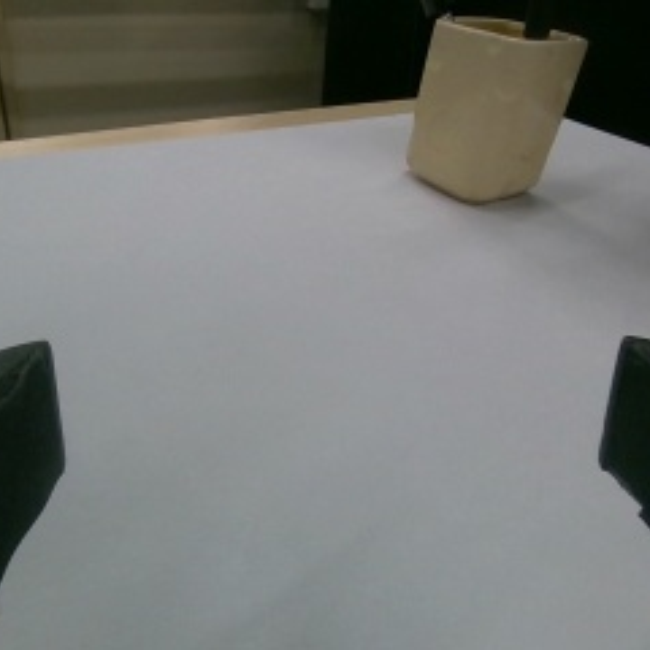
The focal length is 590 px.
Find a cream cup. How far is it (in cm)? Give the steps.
Position in the image: (491, 104)
Edge pixels: (417, 93), (557, 126)
Apparent size = √((557 − 417)² + (126 − 93)²) = 144 px
Real size ≈ 9.8 cm
Distance = focal length × real size / apparent size = 590 × 9.8 / 144 = 40.2 cm
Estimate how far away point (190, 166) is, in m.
0.428
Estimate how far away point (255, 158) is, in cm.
45.4
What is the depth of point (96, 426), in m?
0.216
